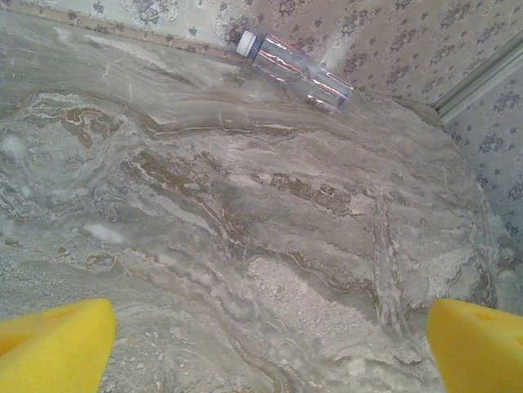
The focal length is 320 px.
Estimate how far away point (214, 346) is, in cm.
27.1
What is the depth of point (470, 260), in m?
0.492
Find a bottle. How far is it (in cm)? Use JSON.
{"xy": [282, 63], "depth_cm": 46.6}
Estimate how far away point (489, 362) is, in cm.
6.8
